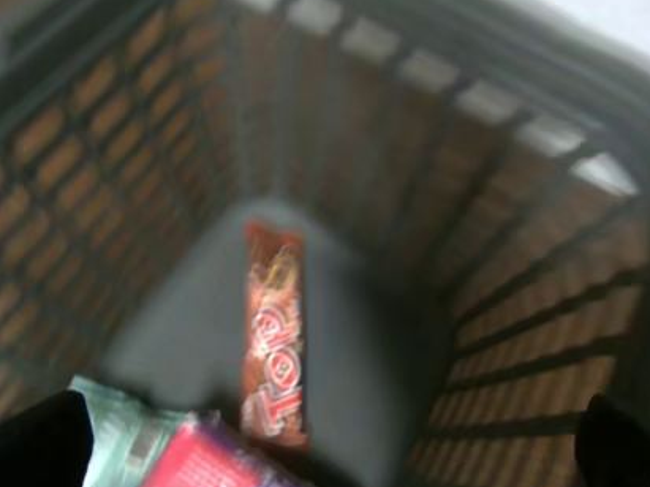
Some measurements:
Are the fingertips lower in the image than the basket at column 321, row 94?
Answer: yes
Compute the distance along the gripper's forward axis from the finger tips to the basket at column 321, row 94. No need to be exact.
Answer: about 258 millimetres
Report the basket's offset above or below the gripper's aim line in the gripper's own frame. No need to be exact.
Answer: up by 12 millimetres
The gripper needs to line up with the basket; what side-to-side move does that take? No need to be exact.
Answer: left by 5 millimetres
